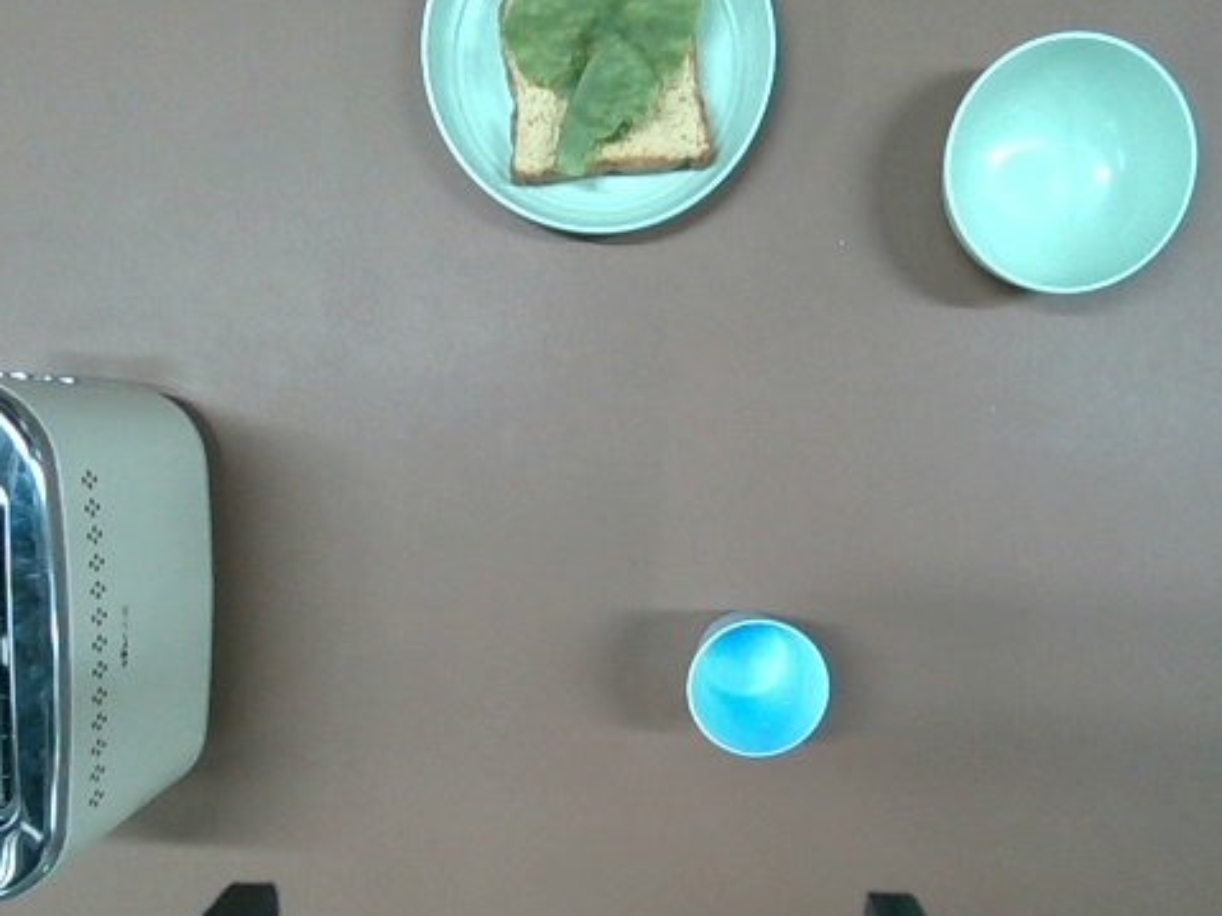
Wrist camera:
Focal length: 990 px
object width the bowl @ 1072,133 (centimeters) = 13.3
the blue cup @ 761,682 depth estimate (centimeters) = 60.5
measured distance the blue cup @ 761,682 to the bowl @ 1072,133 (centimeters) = 36.6
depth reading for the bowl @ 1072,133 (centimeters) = 56.4
